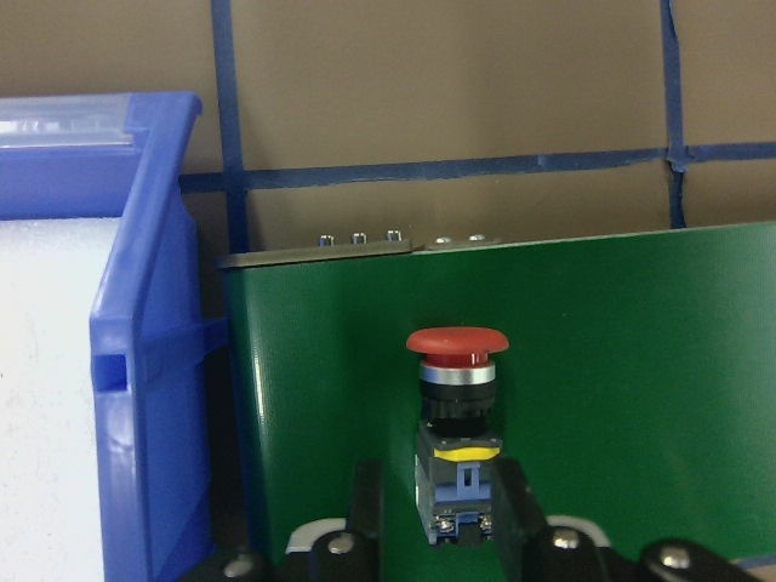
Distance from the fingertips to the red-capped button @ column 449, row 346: 66 mm.
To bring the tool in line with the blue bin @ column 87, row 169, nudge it left.
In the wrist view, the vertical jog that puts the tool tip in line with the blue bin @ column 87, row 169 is 101 mm up.
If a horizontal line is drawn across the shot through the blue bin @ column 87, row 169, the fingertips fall below it.
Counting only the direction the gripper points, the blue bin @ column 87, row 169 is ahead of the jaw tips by 81 mm.
